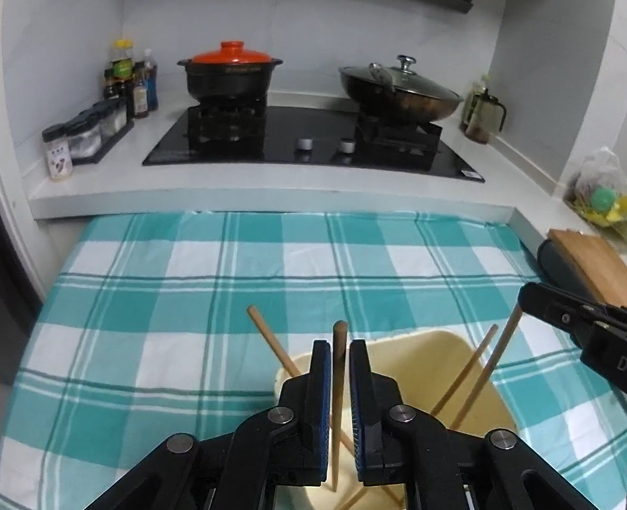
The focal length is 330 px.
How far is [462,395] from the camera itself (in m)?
0.229

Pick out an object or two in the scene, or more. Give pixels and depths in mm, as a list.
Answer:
- cream holder (444, 356): 242 mm
- teal checked cloth (169, 287): 409 mm

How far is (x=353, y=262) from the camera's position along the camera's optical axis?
487 millimetres

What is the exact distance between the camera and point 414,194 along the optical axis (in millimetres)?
574

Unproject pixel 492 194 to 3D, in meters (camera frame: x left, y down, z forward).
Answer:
(-0.389, -0.136, 0.631)

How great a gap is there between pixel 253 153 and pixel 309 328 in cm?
39.1

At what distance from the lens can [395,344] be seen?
0.238 meters

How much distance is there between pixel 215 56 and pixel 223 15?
33.4cm

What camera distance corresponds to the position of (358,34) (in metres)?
0.839

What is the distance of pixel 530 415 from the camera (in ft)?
0.983

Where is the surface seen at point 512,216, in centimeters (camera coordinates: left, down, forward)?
(-42.9, -8.8, 61.2)

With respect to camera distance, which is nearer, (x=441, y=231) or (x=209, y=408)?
(x=209, y=408)

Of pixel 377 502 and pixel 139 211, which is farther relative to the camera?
pixel 139 211

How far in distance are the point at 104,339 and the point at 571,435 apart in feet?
1.975

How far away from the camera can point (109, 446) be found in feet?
0.774

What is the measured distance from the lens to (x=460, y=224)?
1.976 ft

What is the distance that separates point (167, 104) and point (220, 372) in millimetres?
914

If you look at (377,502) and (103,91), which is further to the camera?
(103,91)
